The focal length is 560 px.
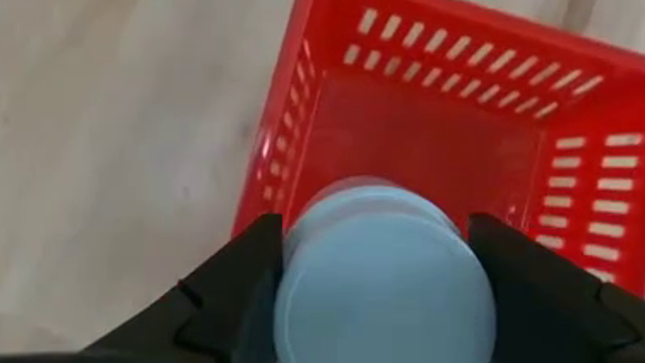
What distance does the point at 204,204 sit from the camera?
0.199m

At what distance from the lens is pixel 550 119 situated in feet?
0.647

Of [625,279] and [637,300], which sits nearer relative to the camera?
[637,300]

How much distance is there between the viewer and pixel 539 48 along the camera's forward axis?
6.25 inches

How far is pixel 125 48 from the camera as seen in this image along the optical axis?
19.8 cm

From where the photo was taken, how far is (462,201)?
20.2cm

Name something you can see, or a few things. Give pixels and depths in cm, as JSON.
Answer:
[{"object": "cap", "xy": [385, 305], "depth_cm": 8.7}]

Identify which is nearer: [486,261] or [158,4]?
[486,261]

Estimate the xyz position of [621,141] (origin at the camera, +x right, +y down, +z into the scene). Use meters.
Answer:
(0.094, -0.013, 0.171)

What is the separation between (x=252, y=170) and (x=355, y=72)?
2.71 inches

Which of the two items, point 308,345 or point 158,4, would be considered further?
point 158,4

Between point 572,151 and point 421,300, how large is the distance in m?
0.131

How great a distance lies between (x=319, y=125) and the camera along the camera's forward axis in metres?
0.198

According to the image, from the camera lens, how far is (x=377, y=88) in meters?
0.200

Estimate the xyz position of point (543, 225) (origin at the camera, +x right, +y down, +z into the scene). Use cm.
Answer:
(8.0, 1.6, 20.0)

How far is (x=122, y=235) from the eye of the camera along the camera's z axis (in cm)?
19.6

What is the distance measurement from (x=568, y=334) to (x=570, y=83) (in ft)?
0.410

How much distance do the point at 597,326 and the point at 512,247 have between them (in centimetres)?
2.5
